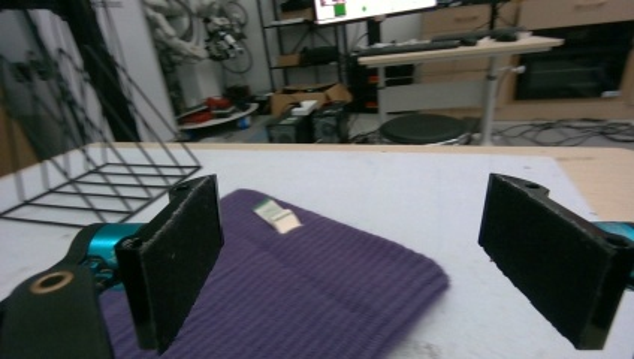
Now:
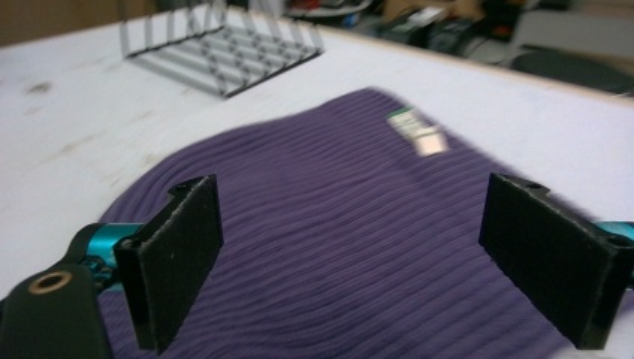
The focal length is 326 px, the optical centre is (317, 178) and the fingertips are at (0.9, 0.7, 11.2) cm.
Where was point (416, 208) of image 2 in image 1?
[277, 279]
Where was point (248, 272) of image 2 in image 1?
out of view
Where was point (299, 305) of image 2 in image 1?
out of view
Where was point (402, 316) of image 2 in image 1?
out of view
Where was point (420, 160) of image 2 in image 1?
[280, 239]
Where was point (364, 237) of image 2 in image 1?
[235, 317]
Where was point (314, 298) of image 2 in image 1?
out of view
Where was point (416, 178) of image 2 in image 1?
[277, 254]
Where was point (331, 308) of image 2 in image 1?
out of view
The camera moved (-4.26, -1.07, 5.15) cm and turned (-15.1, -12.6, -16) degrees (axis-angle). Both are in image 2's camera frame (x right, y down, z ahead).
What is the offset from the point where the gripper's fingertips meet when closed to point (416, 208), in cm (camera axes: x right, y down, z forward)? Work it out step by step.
Same point in image 1: (277, 279)
Lens distortion: small
With the camera's turn undone = (277, 279) rotated by (15.1, 12.6, 16) degrees = (335, 186)
Parallax in x = 335 - 416 = -81 px
Pixels from centre = 335 - 317 = 18 px
Depth = (focal length × move right - pixels from centre × move ahead) / parallax = (326 × (-4.26) - 18 × 5.15) / (-81) = (-1388.76 - 92.7) / (-81) = -1481.46 / (-81) = 18.3 cm
Right of the camera = (x - centre x) × depth / focal length = (416 - 317) × 18.3 / 326 = 5.6 cm
Down from the camera = (y - centre y) × depth / focal length = (208 - 178) × 18.3 / 326 = 1.7 cm
From the fingertips = (right, down, depth) - fingertips = (5.6, 1.7, 18.3) - (0.9, 0.7, 11.2) = (4.7, 1.0, 7.1) cm
Would the fingertips close on that exact spot? no
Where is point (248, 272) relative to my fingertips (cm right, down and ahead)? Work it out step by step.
Same point in image 1: out of view, so can't triangulate
Depth ≈ 15.5 cm
Right of the camera = (x - centre x) × depth / focal length = (248 - 317) × 15.5 / 326 = -3.3 cm
Down from the camera = (y - centre y) × depth / focal length = (272 - 178) × 15.5 / 326 = 4.5 cm
From the fingertips = (right, down, depth) - fingertips = (-3.3, 4.5, 15.5) - (0.9, 0.7, 11.2) = (-4.2, 3.8, 4.3) cm
Would the fingertips close on that exact spot? no
